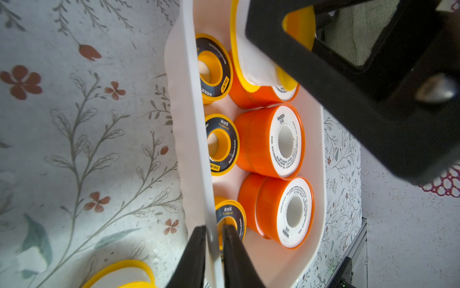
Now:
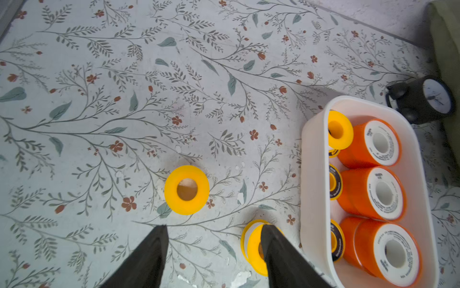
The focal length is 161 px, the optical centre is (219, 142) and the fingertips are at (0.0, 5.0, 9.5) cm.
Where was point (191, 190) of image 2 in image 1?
out of view
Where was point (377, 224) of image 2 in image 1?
[280, 185]
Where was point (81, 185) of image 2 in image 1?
out of view
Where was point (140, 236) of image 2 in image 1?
out of view
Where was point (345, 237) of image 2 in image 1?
[245, 212]
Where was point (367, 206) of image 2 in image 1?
[268, 166]
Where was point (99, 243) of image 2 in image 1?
out of view
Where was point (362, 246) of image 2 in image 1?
[264, 216]
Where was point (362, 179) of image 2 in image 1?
[264, 128]
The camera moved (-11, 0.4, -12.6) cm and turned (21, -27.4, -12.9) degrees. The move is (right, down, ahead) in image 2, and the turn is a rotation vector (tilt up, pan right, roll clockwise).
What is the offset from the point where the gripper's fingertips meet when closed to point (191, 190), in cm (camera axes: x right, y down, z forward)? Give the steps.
Match in image 1: out of view, so can't triangulate
Depth by eye ~ 22.9 cm
Right of the camera ~ -3.9 cm
Down from the camera ~ 6.4 cm
From the fingertips = (right, down, depth) - fingertips = (-3.9, 6.4, 22.9) - (0.0, 5.0, 9.5) = (-3.9, 1.4, 13.4) cm
If I closed now, would that point be between the fingertips? no
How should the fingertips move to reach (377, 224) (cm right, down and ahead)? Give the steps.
Match in image 1: (280, 185)
Lens distortion: small
Without the rotation = (280, 185) rotated by (-21, 27.4, 12.9) degrees = (406, 338)
Disparity in y = 338 - 224 = 114 px
Pixels from centre = 338 - 142 = 196 px
Depth = (focal length * move down - pixels from centre * move ahead) / disparity = (161 * 0.4 - 196 * (-12.6)) / 114 = (64.4 - (-2469.6)) / 114 = 2534 / 114 = 22.2 cm
Right of the camera ~ 21.9 cm
Down from the camera ~ 10.6 cm
From the fingertips = (right, down, depth) - fingertips = (21.9, 10.6, 22.2) - (0.0, 5.0, 9.5) = (21.9, 5.6, 12.7) cm
If I closed now, would that point be between the fingertips? no
